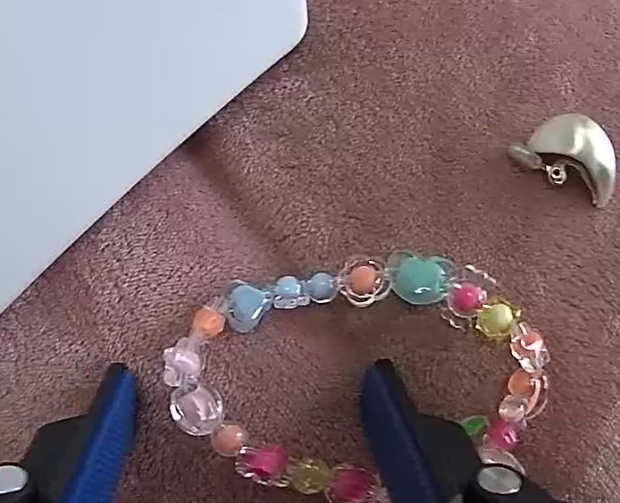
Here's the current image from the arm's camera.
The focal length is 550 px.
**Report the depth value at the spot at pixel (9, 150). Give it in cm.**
Around 8.9 cm.

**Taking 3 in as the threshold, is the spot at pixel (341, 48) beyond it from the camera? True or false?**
true

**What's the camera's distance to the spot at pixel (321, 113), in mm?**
140 mm or so.

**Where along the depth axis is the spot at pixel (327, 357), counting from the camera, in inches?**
It's about 4.6 in away.

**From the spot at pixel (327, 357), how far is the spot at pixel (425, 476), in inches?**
Straight line: 1.7 in.

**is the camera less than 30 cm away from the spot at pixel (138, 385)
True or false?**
true

